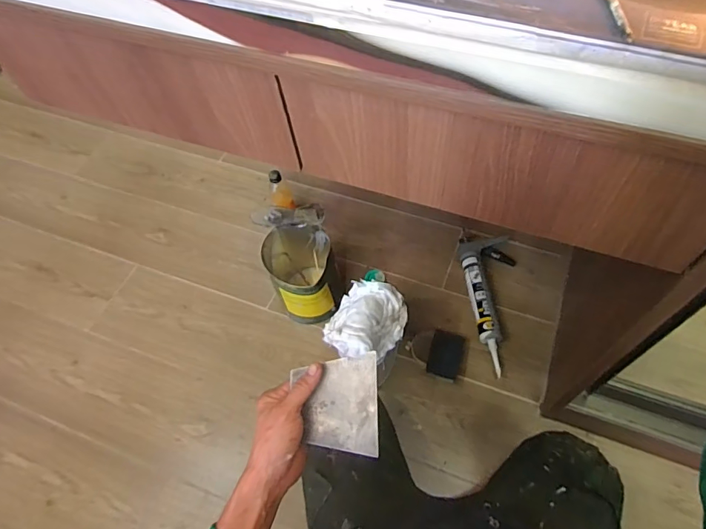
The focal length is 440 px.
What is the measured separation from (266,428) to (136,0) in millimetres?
438

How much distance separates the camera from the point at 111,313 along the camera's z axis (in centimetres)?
114.6

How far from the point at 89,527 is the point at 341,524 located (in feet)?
1.767

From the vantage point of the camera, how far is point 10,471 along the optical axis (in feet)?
3.057

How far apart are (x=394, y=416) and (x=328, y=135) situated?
24.64 inches

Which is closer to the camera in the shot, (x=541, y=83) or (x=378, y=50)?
(x=541, y=83)

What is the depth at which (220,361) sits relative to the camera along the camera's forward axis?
101.5 centimetres

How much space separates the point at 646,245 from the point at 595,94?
0.192 meters

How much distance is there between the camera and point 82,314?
1145mm

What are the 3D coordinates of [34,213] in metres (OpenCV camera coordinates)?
(-0.858, -0.137, 1.277)

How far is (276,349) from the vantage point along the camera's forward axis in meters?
1.023

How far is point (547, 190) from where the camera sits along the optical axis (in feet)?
1.386

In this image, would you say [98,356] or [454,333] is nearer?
[454,333]

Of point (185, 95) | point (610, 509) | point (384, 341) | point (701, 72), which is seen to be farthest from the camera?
point (384, 341)

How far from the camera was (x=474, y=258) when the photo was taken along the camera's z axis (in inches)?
41.51

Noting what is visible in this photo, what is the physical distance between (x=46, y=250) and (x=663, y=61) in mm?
1340

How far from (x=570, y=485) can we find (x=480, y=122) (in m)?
0.571

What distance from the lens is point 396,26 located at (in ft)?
1.121

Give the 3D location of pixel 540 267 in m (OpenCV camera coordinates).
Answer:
(0.482, 0.007, 1.094)

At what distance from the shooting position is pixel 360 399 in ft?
1.559

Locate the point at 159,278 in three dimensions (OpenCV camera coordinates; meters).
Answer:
(-0.489, 0.038, 1.176)

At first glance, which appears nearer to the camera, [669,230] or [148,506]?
[669,230]

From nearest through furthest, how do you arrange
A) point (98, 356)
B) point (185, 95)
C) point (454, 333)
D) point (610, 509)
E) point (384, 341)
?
point (185, 95), point (610, 509), point (384, 341), point (454, 333), point (98, 356)
